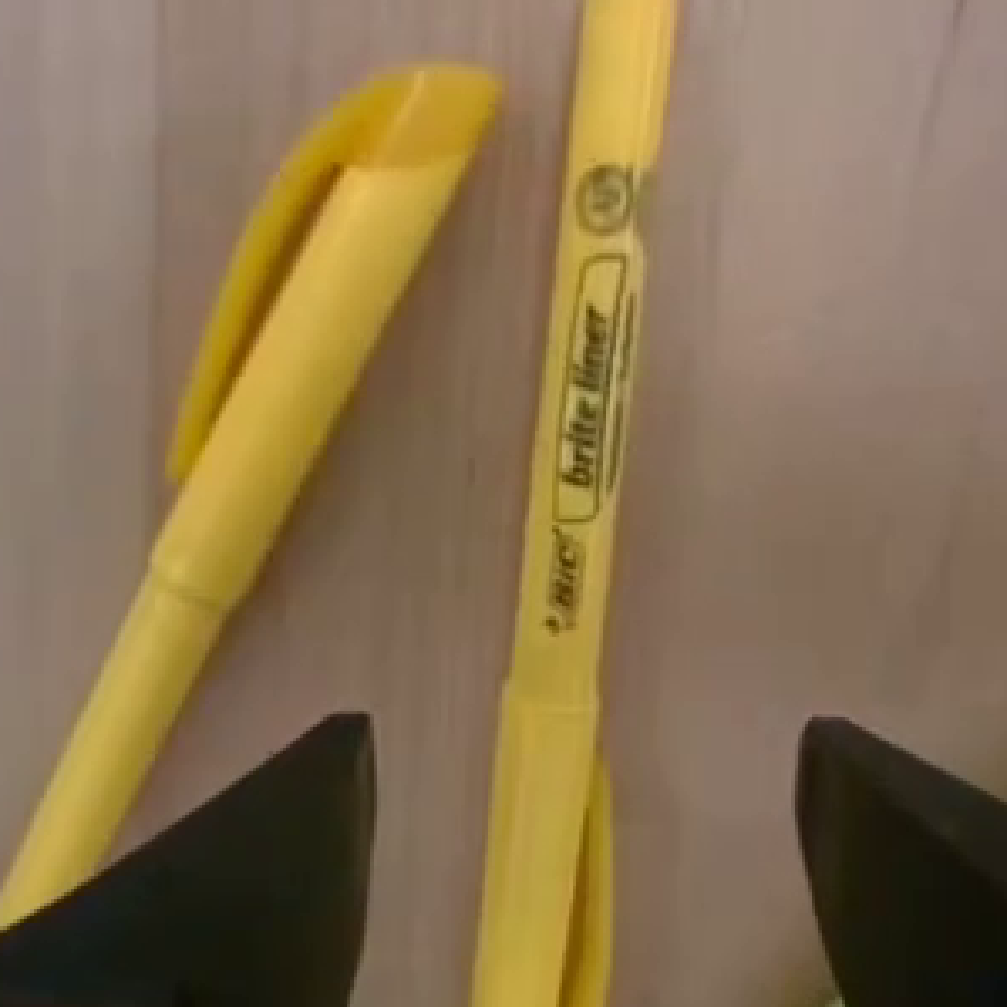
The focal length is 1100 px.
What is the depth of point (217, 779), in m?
0.14
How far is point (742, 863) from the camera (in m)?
0.14
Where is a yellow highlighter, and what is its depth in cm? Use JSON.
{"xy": [365, 183], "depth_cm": 11.2}
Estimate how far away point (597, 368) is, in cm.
11.8
